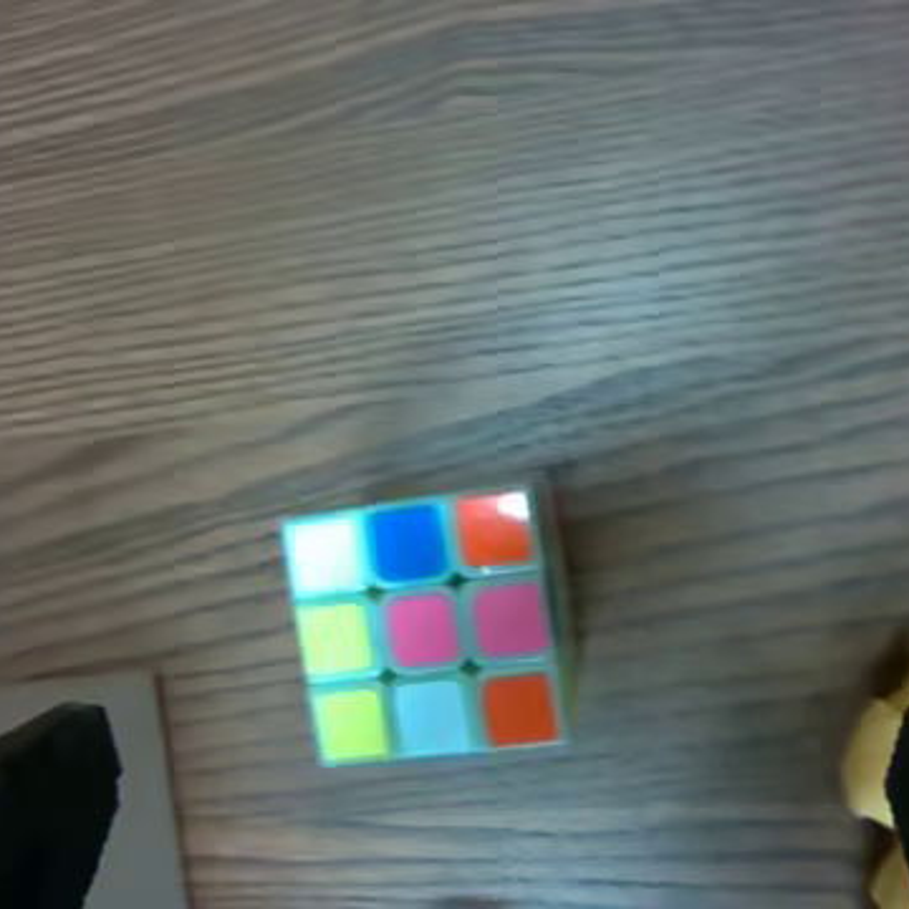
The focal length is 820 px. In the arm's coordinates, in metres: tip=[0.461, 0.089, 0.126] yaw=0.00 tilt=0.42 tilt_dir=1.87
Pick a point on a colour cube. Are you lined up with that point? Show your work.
Colour cube: pixel (427, 576)
Where the gripper would land: (539, 606)
Gap right in the image ~ -0.024 m
Gap up in the image ~ 0.005 m
Image right, in the arm's axes = (cos(yaw), sin(yaw)) = (cos(0.00), sin(0.00)) = (1.000, 0.000)
Image up, in the arm's axes = (-sin(yaw), cos(yaw)) = (0.000, 1.000)
Move = gap right * image right + gap up * image up = -0.024 * (1.000, 0.000) + 0.005 * (0.000, 1.000) = (-0.024, 0.005) m
New position = tip + move = (0.461, 0.089) + (-0.024, 0.005) = (0.437, 0.094) m
Length of the move = sqrt((-0.024)**2 + 0.005**2) = 0.025 m
Lined up (within 0.02 m)? 0.025 >= 0.02, so no
